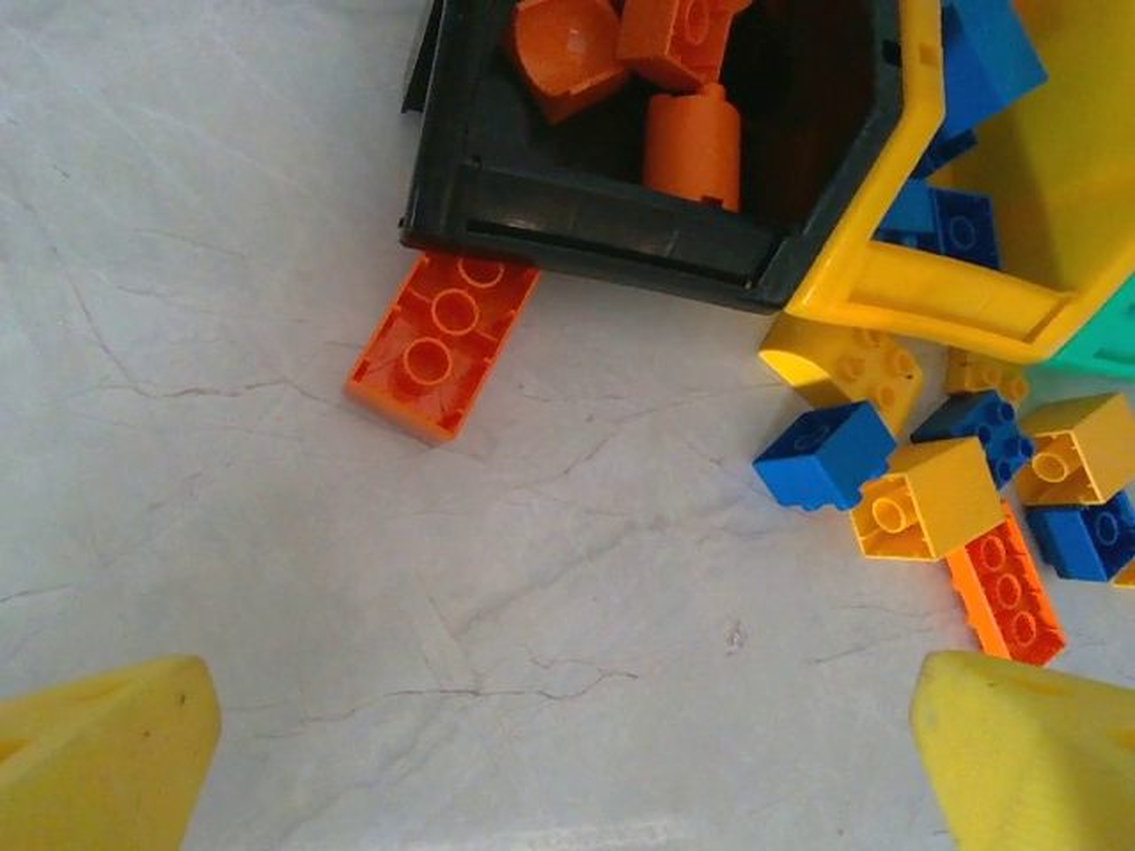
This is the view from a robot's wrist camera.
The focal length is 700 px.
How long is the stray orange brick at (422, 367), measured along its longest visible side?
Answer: 2.0 in
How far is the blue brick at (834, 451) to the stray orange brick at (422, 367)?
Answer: 5.1 in
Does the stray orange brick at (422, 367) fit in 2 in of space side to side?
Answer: yes
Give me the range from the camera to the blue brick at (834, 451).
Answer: 8.6 in
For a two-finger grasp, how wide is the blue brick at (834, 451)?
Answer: 1.7 in
